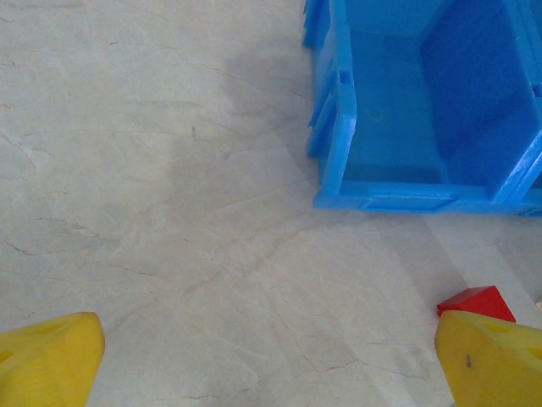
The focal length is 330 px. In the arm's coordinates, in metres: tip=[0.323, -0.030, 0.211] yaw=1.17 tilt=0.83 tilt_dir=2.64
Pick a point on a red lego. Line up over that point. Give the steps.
Red lego: at (480, 300)
Where the gripper would land: (241, 332)
Gap right in the picture ≈ 0.191 m
Gap up in the picture ≈ 0.022 m
Picture right, in the arm's axes = (cos(yaw), sin(yaw)) = (cos(1.17), sin(1.17)) = (0.390, 0.921)
Picture up, in the arm's axes = (-sin(yaw), cos(yaw)) = (-0.921, 0.390)
Move = gap right · picture right + gap up · picture up = 0.191 · (0.390, 0.921) + 0.022 · (-0.921, 0.390) = (0.054, 0.184) m
New position = tip + move = (0.323, -0.030) + (0.054, 0.184) = (0.377, 0.154) m
Distance to move = √(0.054² + 0.184²) = 0.192 m
Lined up before the move (within 0.02 m)? 0.192 ≥ 0.02, so no
